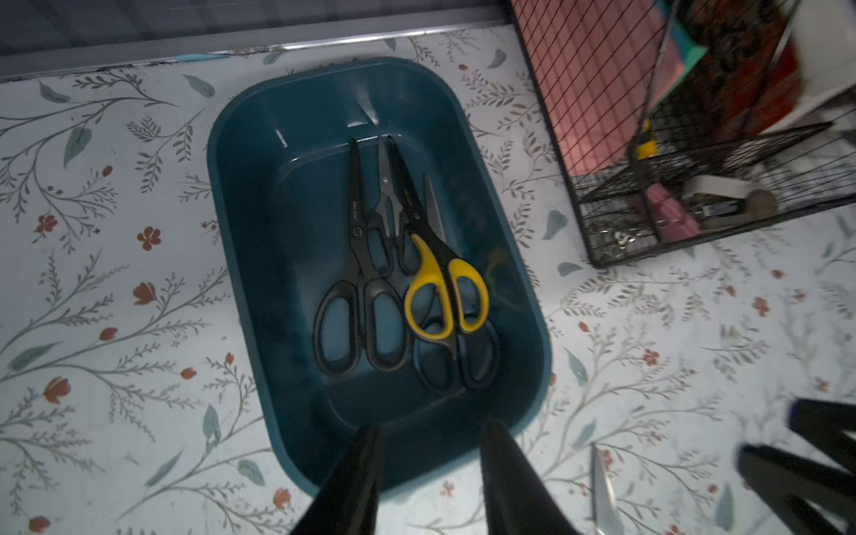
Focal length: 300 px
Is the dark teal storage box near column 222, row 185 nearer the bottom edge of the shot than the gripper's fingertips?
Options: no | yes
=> no
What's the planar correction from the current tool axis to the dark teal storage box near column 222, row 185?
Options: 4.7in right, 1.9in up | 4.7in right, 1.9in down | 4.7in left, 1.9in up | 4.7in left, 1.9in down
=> 4.7in left, 1.9in up
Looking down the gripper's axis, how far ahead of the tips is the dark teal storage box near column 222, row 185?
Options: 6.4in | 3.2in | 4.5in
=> 4.5in
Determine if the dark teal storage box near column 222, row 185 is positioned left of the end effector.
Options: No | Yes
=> Yes
